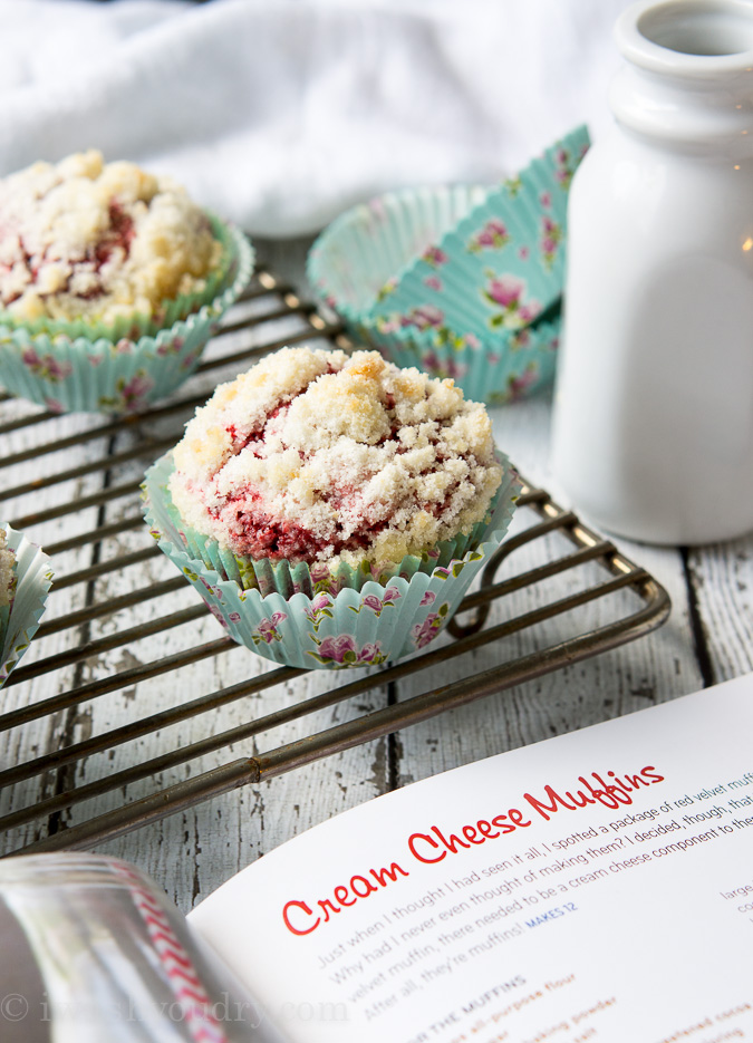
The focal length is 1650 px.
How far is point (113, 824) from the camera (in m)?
0.333
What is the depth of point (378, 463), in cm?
35.4
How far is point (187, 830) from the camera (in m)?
0.362
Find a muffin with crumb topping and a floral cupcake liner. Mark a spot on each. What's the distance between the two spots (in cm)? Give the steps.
Muffin with crumb topping: pixel (332, 505), depth ~ 35.2 cm
Floral cupcake liner: pixel (324, 595), depth ~ 34.6 cm
Offset across the image ~ 1.9 cm
Depth offset = 35.2 - 34.6 = 0.6 cm
Straight-line distance = sqrt(offset across the image**2 + depth offset**2) = sqrt(1.9**2 + 0.6**2) = 2.0 cm
